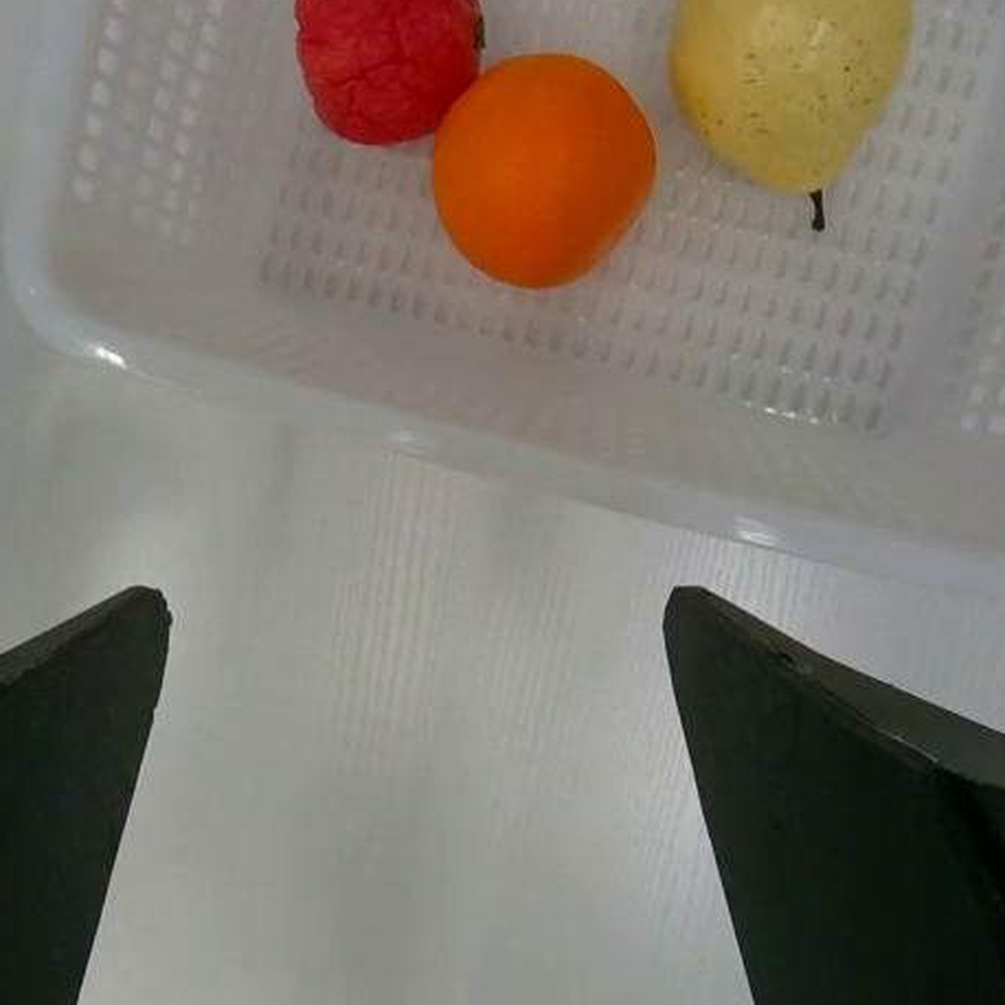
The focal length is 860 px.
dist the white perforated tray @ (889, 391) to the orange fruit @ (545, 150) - 165 millimeters
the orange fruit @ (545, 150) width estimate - 74 millimeters
